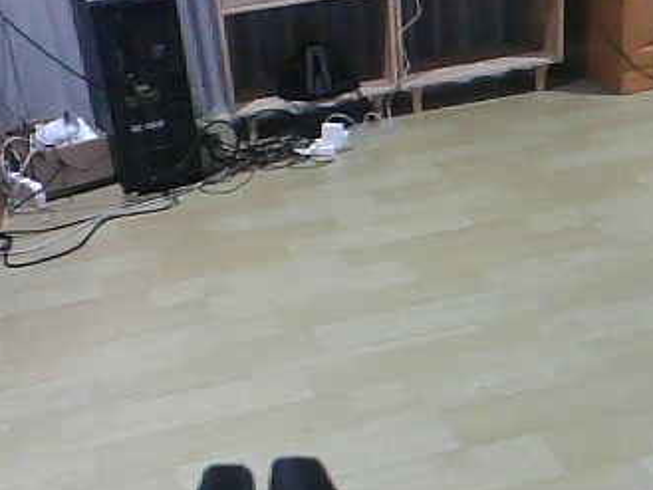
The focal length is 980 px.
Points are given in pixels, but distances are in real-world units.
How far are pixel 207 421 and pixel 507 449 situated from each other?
54.6cm

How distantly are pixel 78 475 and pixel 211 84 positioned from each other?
222.3cm

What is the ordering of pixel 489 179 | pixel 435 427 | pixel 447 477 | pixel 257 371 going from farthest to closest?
1. pixel 489 179
2. pixel 257 371
3. pixel 435 427
4. pixel 447 477

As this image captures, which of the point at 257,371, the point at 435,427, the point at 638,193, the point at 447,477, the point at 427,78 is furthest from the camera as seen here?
the point at 427,78

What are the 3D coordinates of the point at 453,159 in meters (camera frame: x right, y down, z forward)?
(0.381, -0.257, 3.013)

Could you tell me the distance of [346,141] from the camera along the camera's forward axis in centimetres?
323.6

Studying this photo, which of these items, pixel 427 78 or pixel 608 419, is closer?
pixel 608 419

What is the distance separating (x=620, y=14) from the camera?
333.4 centimetres

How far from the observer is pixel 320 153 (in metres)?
3.184

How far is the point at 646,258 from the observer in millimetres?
2254

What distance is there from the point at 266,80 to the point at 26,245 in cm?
125.8

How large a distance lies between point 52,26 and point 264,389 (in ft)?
6.755

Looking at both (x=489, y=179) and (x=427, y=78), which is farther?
(x=427, y=78)

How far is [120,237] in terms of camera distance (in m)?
2.728

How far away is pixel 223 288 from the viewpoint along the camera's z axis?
7.662 feet

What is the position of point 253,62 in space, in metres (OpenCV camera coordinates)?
(-0.271, -0.669, 3.618)

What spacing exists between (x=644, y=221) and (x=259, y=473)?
130.5 cm

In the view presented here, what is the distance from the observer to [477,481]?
5.177 ft

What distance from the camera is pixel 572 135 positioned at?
3093 millimetres

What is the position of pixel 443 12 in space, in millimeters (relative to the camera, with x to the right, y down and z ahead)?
(429, -858, 3716)

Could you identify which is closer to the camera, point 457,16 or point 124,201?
point 124,201

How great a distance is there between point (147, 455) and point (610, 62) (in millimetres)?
2362

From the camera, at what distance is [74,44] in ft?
11.473
